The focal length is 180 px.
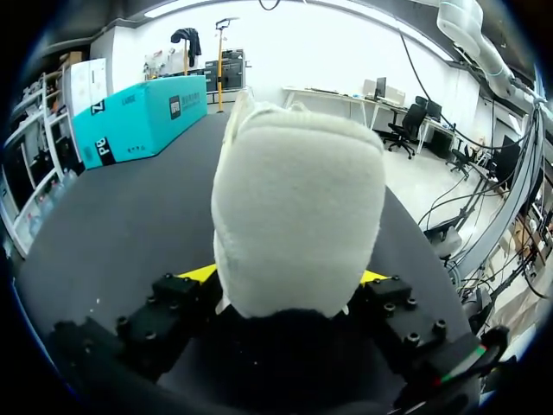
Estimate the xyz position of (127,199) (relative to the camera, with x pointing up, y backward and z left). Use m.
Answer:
(0.005, -0.192, 0.219)

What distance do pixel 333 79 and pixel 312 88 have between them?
496 mm

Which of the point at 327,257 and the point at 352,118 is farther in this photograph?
the point at 352,118

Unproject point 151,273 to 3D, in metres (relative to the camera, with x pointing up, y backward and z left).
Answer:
(-0.061, -0.119, 0.111)

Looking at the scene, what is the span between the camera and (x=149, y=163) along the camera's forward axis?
0.897 ft

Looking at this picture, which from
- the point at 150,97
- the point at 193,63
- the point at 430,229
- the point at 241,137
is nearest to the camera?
the point at 241,137

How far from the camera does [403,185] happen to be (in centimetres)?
170.5

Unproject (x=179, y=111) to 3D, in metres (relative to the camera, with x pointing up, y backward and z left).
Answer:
(0.231, -0.368, 0.258)

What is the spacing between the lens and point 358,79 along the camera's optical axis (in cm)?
245.4

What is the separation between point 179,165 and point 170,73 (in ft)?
9.802

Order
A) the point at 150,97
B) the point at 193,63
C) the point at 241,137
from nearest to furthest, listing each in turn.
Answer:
the point at 241,137
the point at 150,97
the point at 193,63

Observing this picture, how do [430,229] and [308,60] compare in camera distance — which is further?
[308,60]

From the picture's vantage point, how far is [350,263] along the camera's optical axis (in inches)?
2.10

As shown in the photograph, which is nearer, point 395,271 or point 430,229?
point 395,271

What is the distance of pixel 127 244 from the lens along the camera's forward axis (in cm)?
13.7

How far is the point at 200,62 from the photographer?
189.2 centimetres

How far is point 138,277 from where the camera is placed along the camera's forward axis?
0.113m

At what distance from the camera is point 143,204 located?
0.186 meters

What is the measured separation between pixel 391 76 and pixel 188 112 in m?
3.710

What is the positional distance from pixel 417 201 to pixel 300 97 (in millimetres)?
2371

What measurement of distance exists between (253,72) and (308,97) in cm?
101.1

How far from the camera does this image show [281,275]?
5.4 centimetres

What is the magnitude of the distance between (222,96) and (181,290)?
3139 mm
